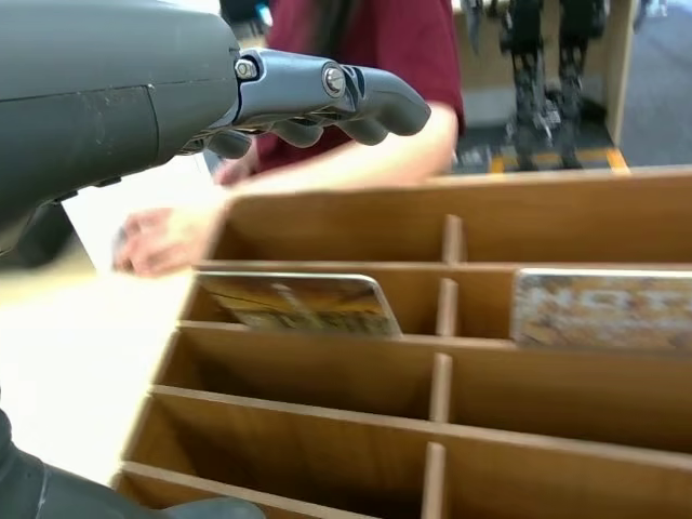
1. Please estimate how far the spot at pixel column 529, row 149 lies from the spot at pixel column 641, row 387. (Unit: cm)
212.9
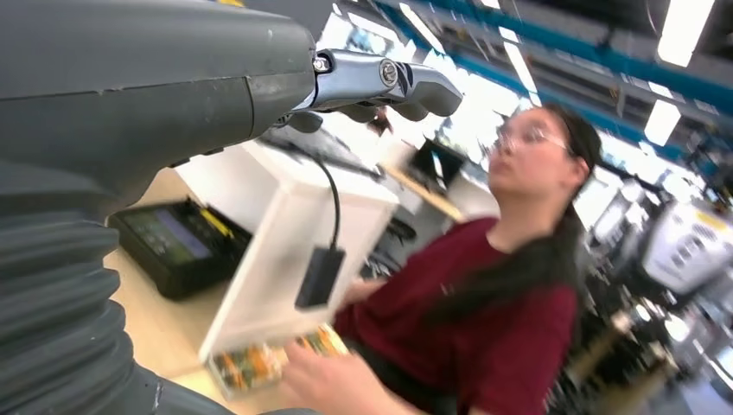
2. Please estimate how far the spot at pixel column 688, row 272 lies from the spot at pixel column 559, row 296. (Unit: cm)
133.9
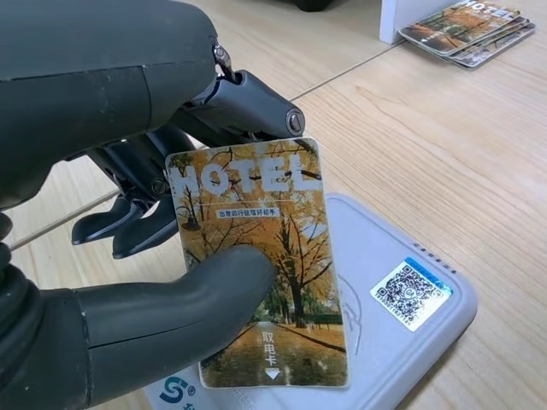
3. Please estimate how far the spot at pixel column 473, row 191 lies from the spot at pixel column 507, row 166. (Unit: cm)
3.1
